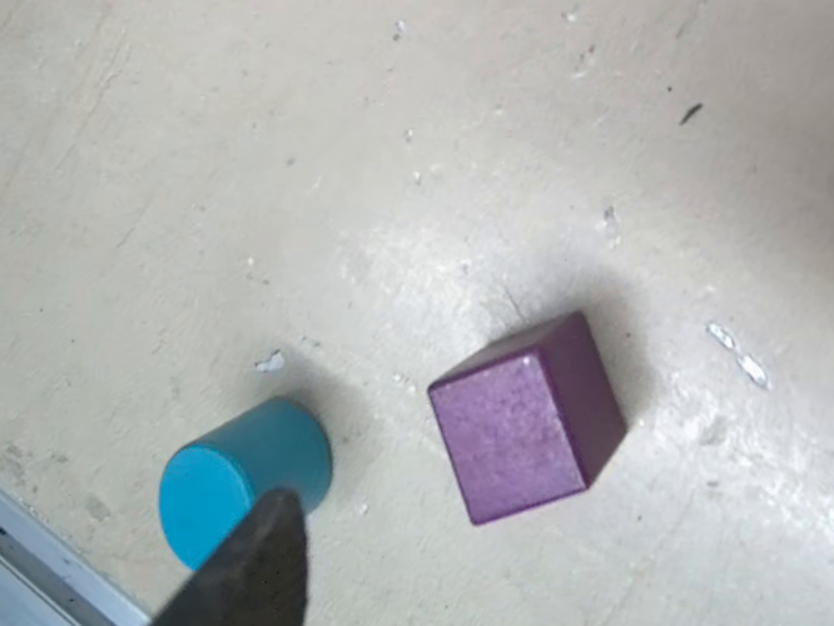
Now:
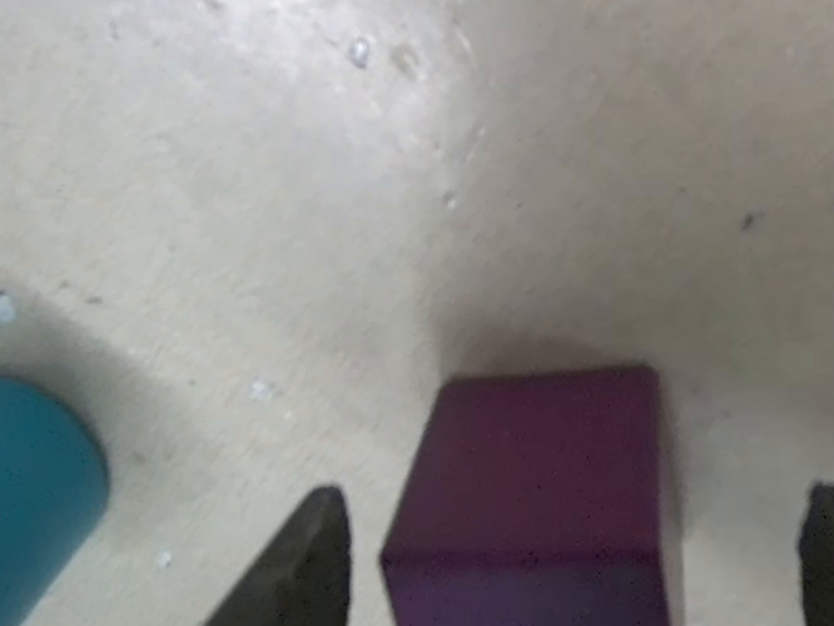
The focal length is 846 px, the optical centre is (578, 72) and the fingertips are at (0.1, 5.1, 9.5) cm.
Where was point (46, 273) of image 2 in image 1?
[296, 334]
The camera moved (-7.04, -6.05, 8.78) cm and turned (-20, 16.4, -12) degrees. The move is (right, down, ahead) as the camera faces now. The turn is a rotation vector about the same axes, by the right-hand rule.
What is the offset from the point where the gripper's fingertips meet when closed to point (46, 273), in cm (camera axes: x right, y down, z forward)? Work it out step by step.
Same point in image 1: (296, 334)
Lens distortion: small
Without the rotation = (296, 334) rotated by (20, -16.4, 12) degrees = (-19, -52)
Disparity in y = -52 - 273 = -325 px
Pixels from centre = -52 - 72 = -124 px
Depth = (focal length × move down - pixels from centre × move ahead) / disparity = (846 × (-6.05) - (-124) × 8.78) / (-325) = (-5118.3 - (-1088.72)) / (-325) = -4029.58 / (-325) = 12.4 cm
Right of the camera = (x - centre x) × depth / focal length = (46 - 578) × 12.4 / 846 = -7.8 cm
Down from the camera = (y - centre y) × depth / focal length = (273 - 72) × 12.4 / 846 = 2.9 cm
From the fingertips = (right, down, depth) - fingertips = (-7.8, 2.9, 12.4) - (0.1, 5.1, 9.5) = (-7.9, -2.2, 2.9) cm
Would the fingertips close on that exact spot? no
